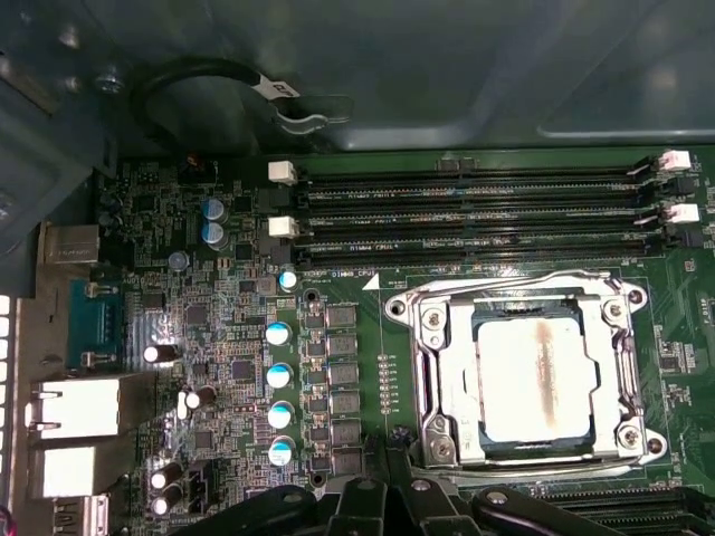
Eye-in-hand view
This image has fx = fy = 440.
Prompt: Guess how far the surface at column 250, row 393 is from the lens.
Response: approximately 163 millimetres

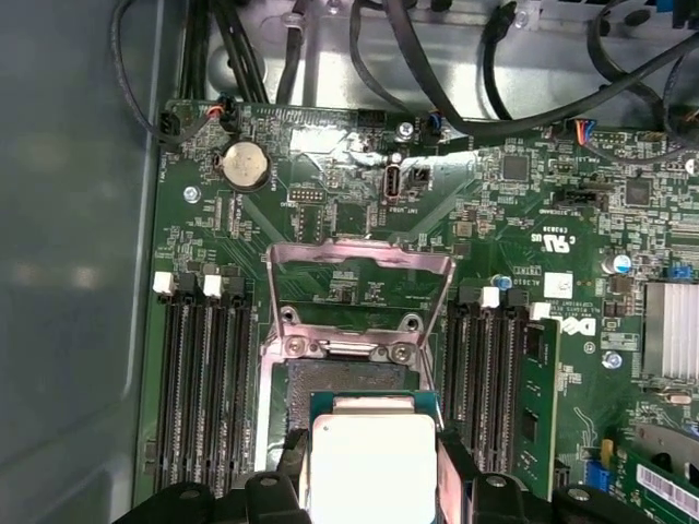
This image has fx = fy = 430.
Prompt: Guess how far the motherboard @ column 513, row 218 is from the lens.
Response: approximately 199 millimetres

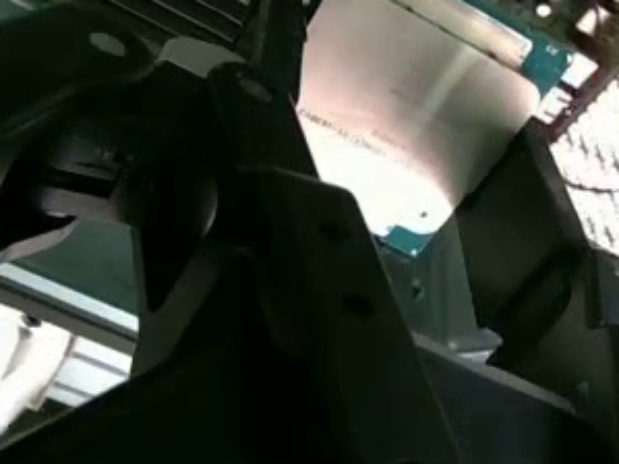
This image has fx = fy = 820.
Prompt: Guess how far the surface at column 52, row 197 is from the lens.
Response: approximately 105 millimetres

